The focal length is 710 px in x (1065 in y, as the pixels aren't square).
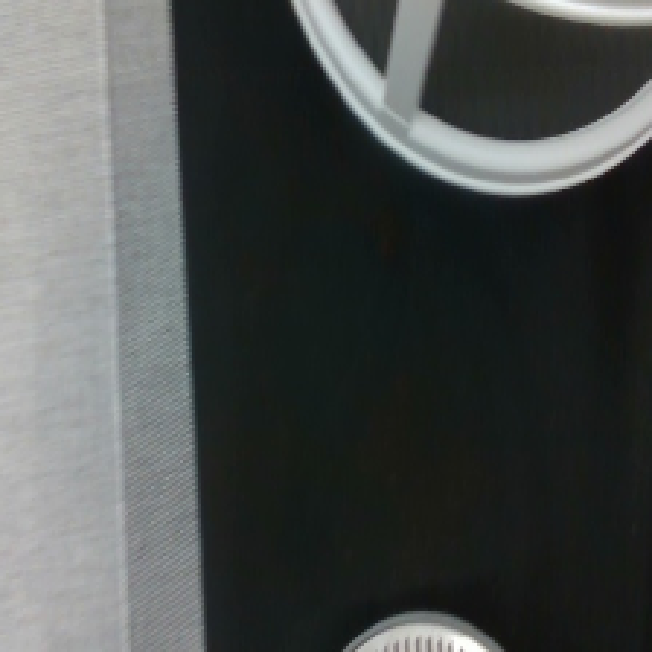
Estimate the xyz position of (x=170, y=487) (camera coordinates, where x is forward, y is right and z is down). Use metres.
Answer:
(0.415, -0.096, 0.062)

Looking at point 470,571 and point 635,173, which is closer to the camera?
point 470,571

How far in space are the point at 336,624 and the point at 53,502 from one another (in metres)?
0.168

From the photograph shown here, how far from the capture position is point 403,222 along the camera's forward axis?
1.443 ft

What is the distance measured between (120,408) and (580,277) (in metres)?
0.281

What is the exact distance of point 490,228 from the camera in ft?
1.446

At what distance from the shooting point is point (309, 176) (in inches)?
17.41

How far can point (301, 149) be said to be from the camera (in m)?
0.444

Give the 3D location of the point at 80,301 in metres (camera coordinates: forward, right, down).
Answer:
(0.429, -0.153, -0.010)

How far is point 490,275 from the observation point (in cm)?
43.7

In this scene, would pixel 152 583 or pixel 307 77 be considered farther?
pixel 307 77

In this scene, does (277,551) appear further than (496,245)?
No

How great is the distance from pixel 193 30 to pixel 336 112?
0.316ft

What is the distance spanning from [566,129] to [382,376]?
0.488 feet

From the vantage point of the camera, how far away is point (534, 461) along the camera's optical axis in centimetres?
42.3

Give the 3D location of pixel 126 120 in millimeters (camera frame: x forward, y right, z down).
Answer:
(444, -130, -85)

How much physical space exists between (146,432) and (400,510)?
15.1 cm

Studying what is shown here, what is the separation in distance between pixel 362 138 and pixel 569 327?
148 millimetres

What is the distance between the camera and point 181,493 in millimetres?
415

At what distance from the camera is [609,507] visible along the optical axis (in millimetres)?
420

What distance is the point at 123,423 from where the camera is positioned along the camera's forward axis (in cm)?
42.0
